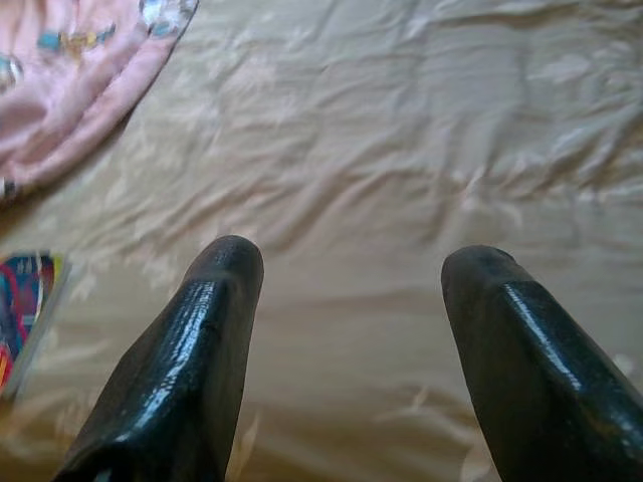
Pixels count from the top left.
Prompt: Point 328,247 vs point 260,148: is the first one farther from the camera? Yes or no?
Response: No.

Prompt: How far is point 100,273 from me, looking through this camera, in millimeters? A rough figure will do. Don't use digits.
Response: Four hundred thirty-three millimetres.

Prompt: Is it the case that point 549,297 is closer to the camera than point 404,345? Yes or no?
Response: Yes.

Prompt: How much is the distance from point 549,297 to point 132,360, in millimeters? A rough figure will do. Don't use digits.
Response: Seventy-one millimetres.

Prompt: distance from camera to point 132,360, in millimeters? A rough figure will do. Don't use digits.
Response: Sixty-one millimetres.

